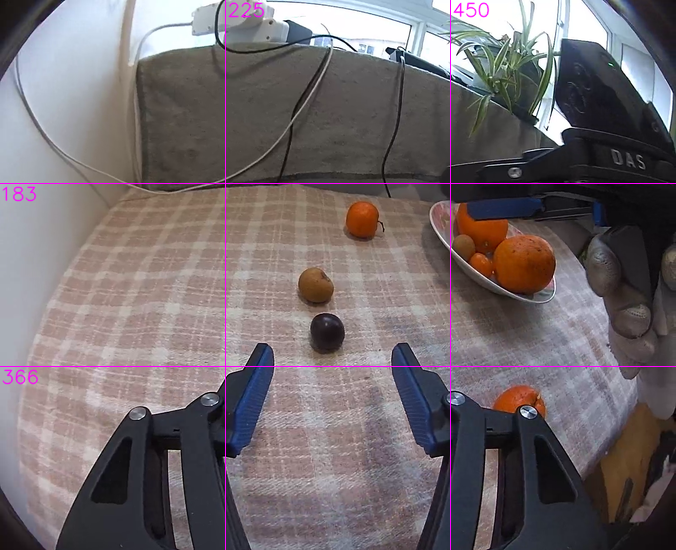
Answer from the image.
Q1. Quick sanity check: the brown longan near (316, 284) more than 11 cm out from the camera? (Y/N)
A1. Y

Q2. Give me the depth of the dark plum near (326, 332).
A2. 16.5 cm

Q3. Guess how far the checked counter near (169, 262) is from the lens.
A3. 19.9 cm

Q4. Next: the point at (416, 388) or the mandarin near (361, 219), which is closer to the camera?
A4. the point at (416, 388)

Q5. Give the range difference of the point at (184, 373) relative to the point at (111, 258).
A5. -5.2 cm

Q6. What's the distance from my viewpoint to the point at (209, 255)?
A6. 21.4 cm

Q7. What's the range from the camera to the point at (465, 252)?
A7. 24.6 cm

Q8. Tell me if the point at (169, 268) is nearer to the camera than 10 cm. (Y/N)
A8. N

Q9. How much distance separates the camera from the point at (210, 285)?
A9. 19.0 cm

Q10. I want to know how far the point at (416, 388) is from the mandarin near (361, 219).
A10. 19.2 cm

